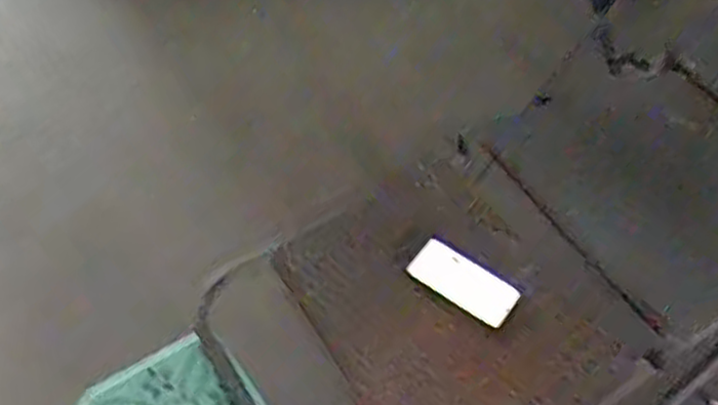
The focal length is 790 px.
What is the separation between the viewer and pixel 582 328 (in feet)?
3.738

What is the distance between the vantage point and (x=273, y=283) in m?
1.191

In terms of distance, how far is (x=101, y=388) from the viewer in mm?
1066

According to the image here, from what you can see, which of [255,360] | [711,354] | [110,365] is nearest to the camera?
[711,354]

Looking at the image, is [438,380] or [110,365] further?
[110,365]

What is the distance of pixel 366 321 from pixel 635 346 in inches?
15.19

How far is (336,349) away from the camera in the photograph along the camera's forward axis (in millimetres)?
1197

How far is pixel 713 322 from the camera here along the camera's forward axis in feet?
3.581

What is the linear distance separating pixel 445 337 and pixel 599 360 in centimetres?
22.4

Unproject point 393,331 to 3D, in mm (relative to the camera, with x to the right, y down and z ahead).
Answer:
(51, 193, 1179)

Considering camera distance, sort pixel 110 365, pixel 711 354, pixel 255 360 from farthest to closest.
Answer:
pixel 110 365, pixel 255 360, pixel 711 354

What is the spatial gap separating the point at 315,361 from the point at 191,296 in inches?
21.66

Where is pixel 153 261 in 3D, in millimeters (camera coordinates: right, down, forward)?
(-430, 124, 1658)

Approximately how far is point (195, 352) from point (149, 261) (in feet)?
1.934

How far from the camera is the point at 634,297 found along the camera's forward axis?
1076mm

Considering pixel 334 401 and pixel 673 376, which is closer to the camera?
pixel 673 376

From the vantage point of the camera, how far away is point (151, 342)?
65.32 inches

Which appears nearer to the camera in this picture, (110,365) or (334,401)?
(334,401)

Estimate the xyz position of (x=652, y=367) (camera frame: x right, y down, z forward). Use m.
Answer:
(0.419, 0.235, 1.122)

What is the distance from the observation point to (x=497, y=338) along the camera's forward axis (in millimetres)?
1161

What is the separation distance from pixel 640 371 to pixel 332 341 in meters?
0.449

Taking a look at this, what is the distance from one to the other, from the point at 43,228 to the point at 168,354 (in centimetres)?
68.4

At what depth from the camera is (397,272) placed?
3.892 ft
